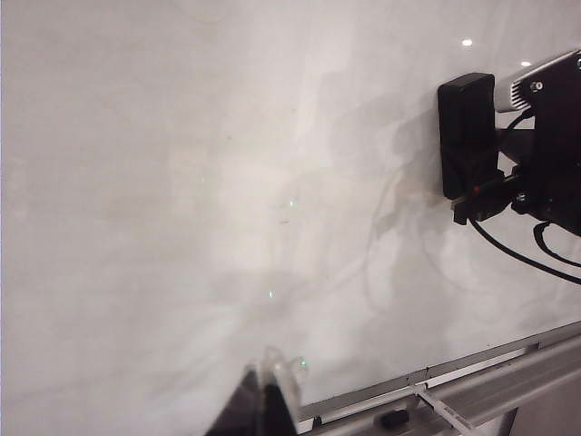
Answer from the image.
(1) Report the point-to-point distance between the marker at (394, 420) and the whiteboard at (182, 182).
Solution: 39.1 cm
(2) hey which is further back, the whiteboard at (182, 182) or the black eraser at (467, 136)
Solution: The black eraser, I'd say.
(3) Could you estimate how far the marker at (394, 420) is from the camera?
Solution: Around 49.6 cm.
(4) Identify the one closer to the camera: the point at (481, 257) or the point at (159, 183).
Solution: The point at (159, 183) sits closer.
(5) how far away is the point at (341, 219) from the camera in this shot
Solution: About 38.3 cm from the camera.
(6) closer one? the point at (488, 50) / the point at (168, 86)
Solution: The point at (168, 86), by the look of it.
